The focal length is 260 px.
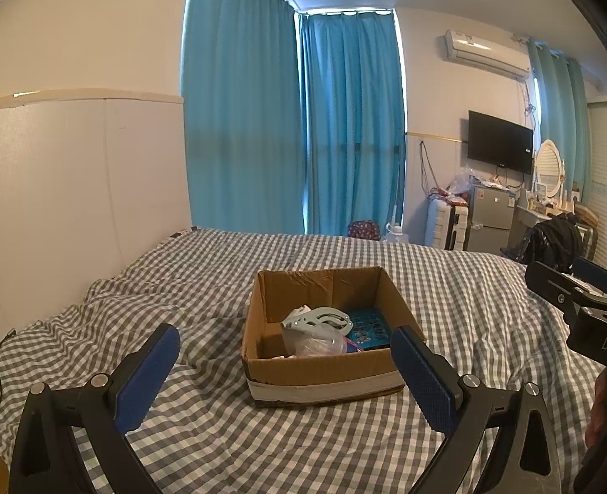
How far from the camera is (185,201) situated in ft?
2.739

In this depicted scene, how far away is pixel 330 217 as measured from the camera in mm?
2499

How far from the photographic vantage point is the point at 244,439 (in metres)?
0.243

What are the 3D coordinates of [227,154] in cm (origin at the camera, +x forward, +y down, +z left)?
(116.7, -45.7, 36.9)

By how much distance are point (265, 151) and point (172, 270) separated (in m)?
1.177

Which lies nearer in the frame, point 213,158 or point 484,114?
point 213,158

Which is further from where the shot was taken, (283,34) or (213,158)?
(283,34)

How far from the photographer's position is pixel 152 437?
6.75 inches

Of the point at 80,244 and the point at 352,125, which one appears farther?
the point at 352,125

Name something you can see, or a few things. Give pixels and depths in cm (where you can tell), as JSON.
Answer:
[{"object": "clear plastic bag", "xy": [315, 341]}, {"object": "pale grey clip", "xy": [320, 320]}, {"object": "grey-and-white checked bedspread", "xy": [253, 447], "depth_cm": 23.2}, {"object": "open cardboard box", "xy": [320, 380], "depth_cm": 26.5}, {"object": "teal packet", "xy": [372, 328], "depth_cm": 38.7}, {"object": "white panelled wall", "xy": [66, 197]}]

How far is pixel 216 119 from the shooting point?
1032 mm

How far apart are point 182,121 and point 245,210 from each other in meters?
0.697

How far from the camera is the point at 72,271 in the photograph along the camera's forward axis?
1.376ft

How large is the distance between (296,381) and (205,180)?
0.991m

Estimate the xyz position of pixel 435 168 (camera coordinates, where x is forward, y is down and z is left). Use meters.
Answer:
(1.992, -0.700, -1.181)

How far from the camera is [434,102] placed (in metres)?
1.802

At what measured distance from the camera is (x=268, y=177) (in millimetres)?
1636

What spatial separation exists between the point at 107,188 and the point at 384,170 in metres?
2.208
